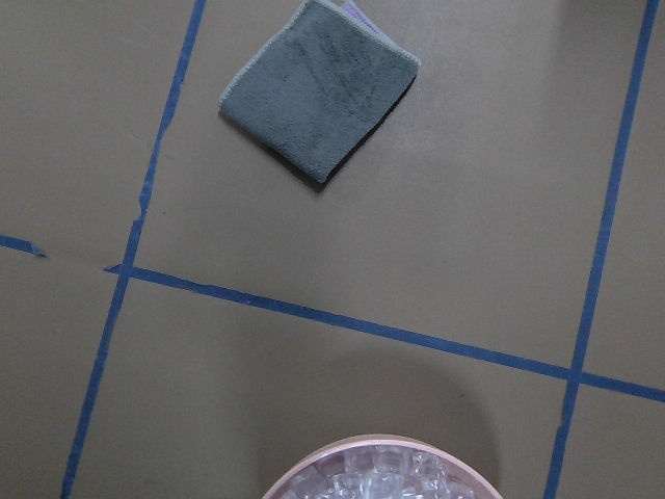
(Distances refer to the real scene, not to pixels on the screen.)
How far would I have to move to get from pixel <566, 161> to pixel <152, 314> in a straight line?
about 392 millimetres
Checking: how far is pixel <597, 312> from my camera right now?
about 417 millimetres
In this image, is pixel <60, 33> over 200 millimetres away from the camera? Write 1 for yes and 0 for no.
1
Tell me the distance from the viewpoint to pixel <566, 161>.
about 427 millimetres
Camera distance of pixel <480, 209>?
about 425 millimetres
What is the Euclidean distance between pixel <60, 33> and pixel <480, 209>?
about 419 millimetres
